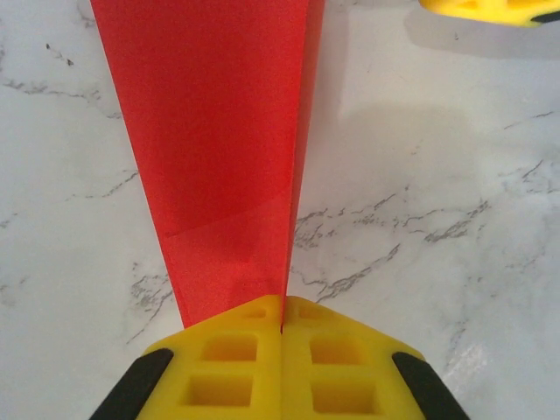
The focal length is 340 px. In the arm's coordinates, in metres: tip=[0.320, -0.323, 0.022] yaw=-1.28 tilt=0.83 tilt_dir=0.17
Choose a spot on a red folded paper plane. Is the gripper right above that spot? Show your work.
Red folded paper plane: pixel (219, 131)
Where the gripper would land: (277, 315)
Error right in the picture ≈ -0.022 m
Error up in the picture ≈ 0.060 m
Picture right, in the arm's axes = (cos(yaw), sin(yaw)) = (cos(-1.28), sin(-1.28)) = (0.287, -0.958)
Picture up, in the arm's axes = (-sin(yaw), cos(yaw)) = (0.958, 0.287)
Move = error right × picture right + error up × picture up = -0.022 × (0.287, -0.958) + 0.060 × (0.958, 0.287) = (0.051, 0.038) m
Goal = tip + move = (0.320, -0.323) + (0.051, 0.038) = (0.371, -0.285) m
Distance to move = √(0.051² + 0.038²) = 0.064 m
Lined up (within 0.02 m)? 0.064 ≥ 0.02, so no
